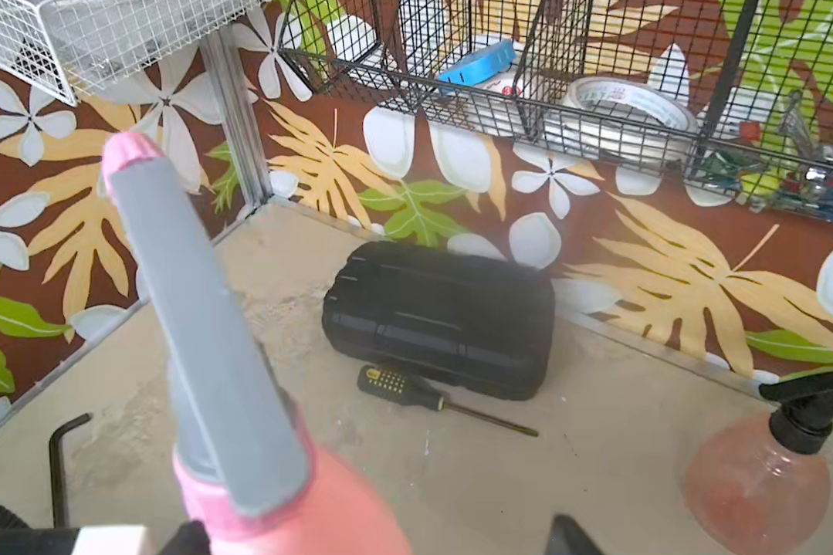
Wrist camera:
Input: Would moving the gripper ahead by 20 in carry its fingertips past the translucent orange-red bottle seen at (755,483)? Format: JSON
Output: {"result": true}
Input: Would a rightward motion of the gripper carry it away from the translucent orange-red bottle seen at (755,483)? Format: JSON
Output: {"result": false}
